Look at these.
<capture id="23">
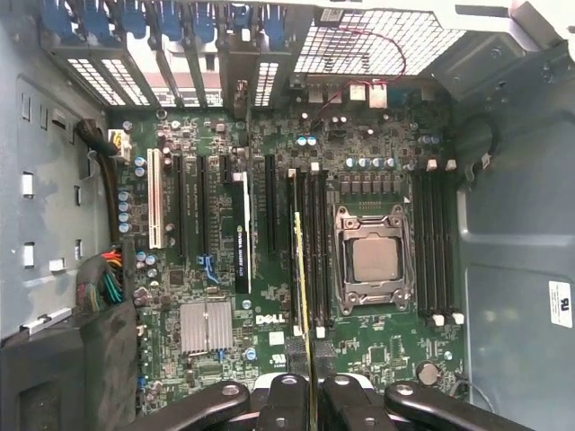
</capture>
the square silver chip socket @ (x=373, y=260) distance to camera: 0.335 metres
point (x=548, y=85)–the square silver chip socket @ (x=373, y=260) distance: 0.189 metres
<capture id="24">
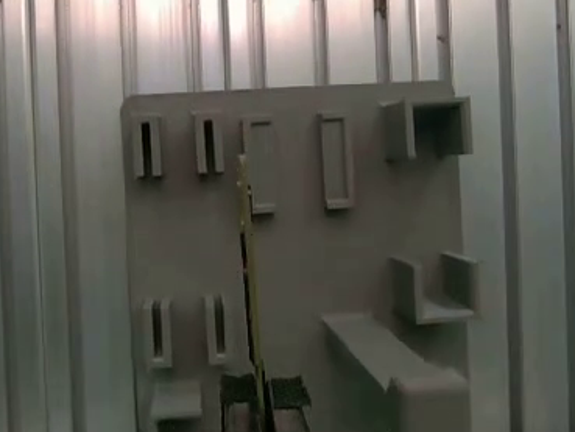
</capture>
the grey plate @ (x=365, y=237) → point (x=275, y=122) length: 0.090 metres
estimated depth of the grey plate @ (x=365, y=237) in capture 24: 0.390 metres
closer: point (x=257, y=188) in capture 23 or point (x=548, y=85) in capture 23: point (x=548, y=85) in capture 23
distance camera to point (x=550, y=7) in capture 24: 0.405 metres
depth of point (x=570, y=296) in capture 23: 0.238 metres
